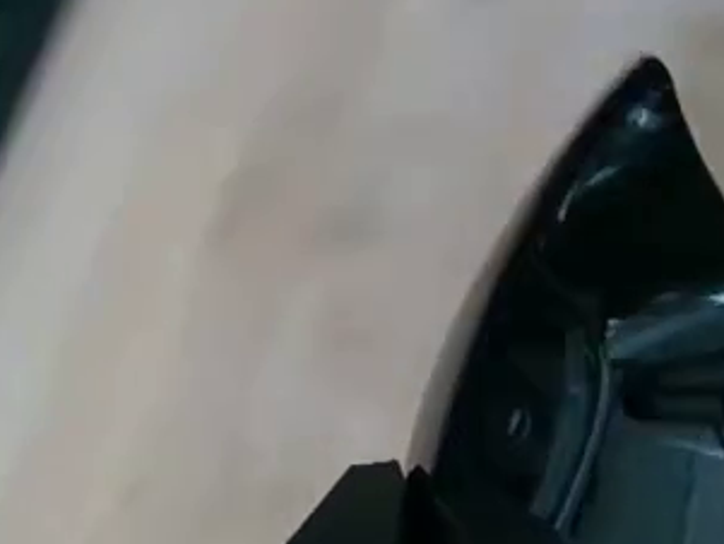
From the lens, the point at column 75, row 463 is about 34.5 centimeters away.
The distance between the lens and the point at column 429, row 87 is 40.2 centimeters.
Looking through the camera, the point at column 174, row 388 is about 35.6 centimeters away.
The estimated depth of the point at column 499, row 30 from the camera is 41.3 centimeters.
Of the point at column 431, row 487 and the point at column 722, row 107, the one in front from the camera's view is the point at column 431, row 487.
From the viewpoint of this photo, the point at column 18, row 292 is 36.4 centimeters away.
The distance of the point at column 75, row 463 from the point at column 722, row 107 is about 36.0 centimeters.
